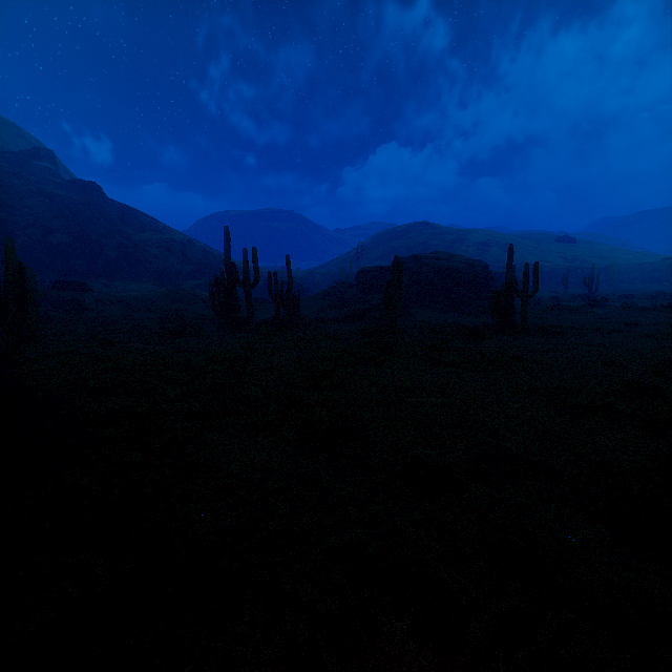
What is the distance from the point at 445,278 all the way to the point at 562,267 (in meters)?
53.4

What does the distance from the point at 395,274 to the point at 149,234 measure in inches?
1885

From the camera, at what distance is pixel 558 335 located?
14117 mm

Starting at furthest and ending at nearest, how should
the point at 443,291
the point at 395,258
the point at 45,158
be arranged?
the point at 45,158 → the point at 443,291 → the point at 395,258

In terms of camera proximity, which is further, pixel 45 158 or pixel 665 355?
pixel 45 158

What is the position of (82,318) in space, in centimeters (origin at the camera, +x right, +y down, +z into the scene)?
(-1645, -112, 2180)

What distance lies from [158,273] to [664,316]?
1900 inches

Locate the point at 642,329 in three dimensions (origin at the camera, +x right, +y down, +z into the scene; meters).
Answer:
(13.70, -0.31, 15.04)

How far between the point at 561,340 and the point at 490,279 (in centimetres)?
1621

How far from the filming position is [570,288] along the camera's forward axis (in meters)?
59.8

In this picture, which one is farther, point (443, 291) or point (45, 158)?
point (45, 158)

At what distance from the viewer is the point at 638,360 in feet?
31.6

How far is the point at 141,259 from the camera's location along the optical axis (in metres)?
43.2

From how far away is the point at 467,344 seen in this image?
12.7 meters

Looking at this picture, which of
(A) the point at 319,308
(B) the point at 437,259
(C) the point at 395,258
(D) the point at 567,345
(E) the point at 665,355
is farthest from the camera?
(B) the point at 437,259

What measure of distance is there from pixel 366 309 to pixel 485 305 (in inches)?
354

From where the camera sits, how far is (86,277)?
3694 cm

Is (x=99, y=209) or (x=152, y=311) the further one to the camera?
(x=99, y=209)

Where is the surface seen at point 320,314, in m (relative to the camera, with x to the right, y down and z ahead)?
(-1.13, -1.59, 24.88)

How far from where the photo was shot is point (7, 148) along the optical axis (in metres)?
58.9

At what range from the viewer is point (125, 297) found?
91.4 feet

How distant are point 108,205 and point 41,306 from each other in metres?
37.6

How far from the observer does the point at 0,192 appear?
129ft
